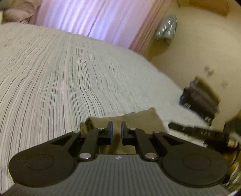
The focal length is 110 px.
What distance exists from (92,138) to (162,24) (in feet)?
7.27

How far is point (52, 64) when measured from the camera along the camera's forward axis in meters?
0.38

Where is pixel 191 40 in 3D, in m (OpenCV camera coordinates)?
(1.287, -0.991, 1.502)

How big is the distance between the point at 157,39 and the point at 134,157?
2.15 meters

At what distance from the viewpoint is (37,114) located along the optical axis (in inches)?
7.30

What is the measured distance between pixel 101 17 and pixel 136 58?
942 mm

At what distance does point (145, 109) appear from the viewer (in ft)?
1.36

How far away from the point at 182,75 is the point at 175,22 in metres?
1.01

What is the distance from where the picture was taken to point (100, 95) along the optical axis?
1.191ft

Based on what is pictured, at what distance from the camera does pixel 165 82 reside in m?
0.93

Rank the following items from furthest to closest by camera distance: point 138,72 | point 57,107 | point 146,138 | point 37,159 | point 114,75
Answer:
point 138,72 > point 114,75 > point 57,107 > point 146,138 > point 37,159

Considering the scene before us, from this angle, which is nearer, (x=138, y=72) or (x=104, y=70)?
(x=104, y=70)

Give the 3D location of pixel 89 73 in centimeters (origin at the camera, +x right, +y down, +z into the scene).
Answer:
(-11.8, -9.7, 45.0)

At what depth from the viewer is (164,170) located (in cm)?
4.9

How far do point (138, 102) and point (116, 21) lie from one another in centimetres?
161.5

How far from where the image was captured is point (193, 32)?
1.45m

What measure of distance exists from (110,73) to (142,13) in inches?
66.22

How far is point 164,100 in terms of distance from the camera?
1.906 feet

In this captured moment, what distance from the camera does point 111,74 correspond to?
0.54m

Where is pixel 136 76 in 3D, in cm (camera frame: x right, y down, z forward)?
(10.8, -12.6, 67.4)

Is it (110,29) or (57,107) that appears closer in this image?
(57,107)

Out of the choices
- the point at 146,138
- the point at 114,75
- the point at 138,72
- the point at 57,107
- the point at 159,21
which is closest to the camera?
the point at 146,138

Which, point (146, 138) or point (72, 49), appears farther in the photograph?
point (72, 49)
